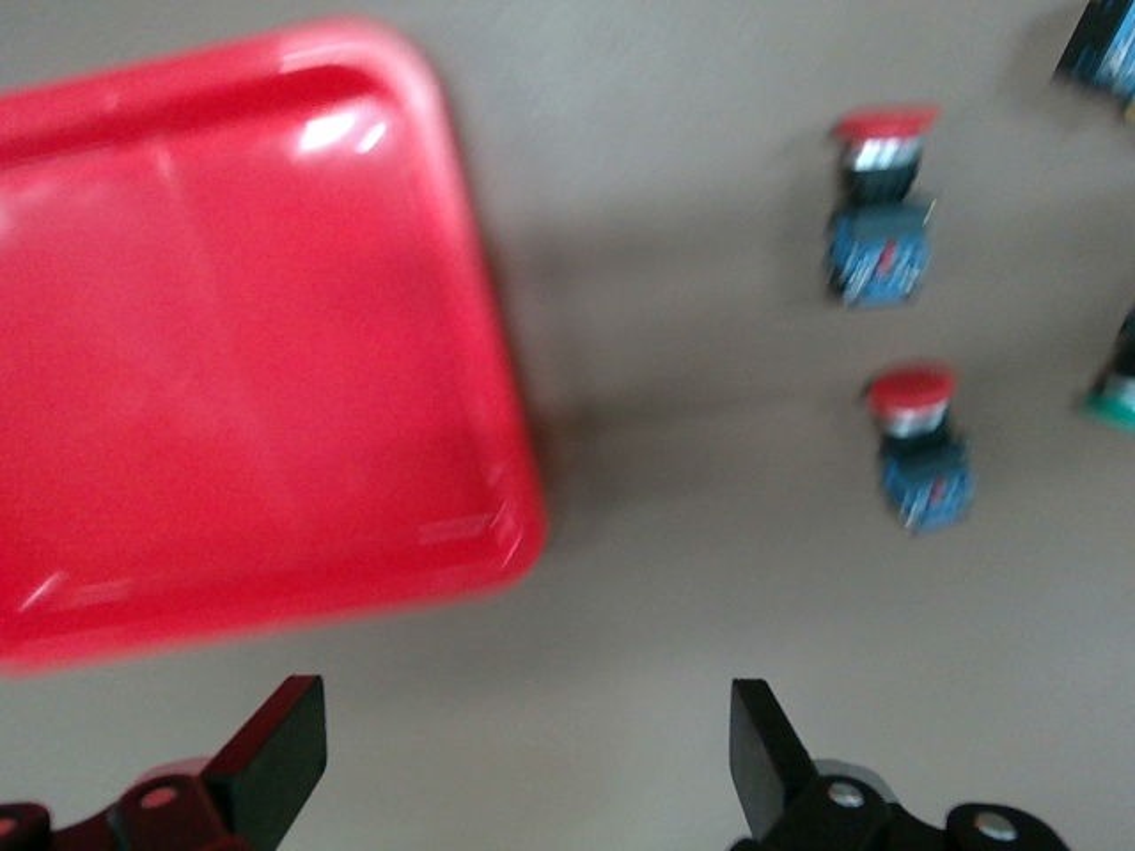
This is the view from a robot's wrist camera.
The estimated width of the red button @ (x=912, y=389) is 40 mm.
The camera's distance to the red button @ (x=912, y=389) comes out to 331 mm.
